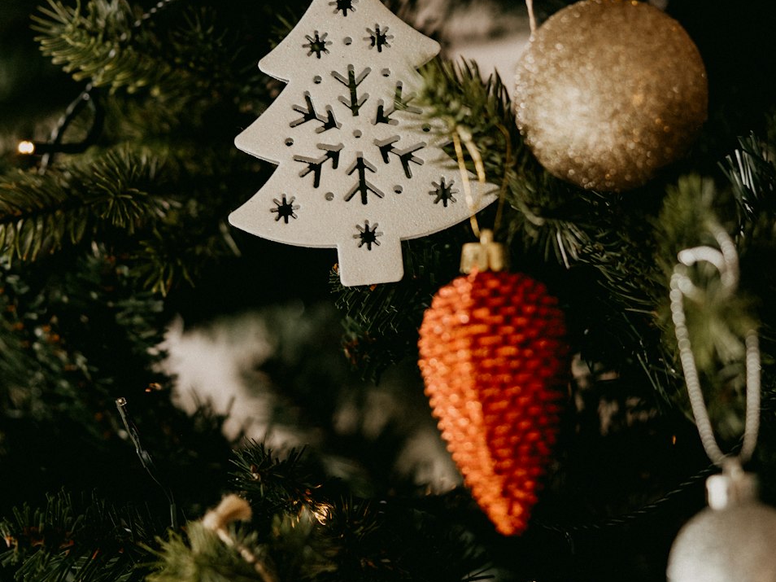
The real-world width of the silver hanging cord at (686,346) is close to 2.2 centimetres.
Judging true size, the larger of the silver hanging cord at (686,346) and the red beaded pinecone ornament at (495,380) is the red beaded pinecone ornament.
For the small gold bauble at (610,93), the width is 5.7 centimetres.
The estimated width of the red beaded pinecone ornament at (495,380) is 4.2 centimetres.
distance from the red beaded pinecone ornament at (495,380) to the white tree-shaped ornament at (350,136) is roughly 11.4 centimetres
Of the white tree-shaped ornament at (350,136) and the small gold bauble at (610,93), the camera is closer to the small gold bauble.
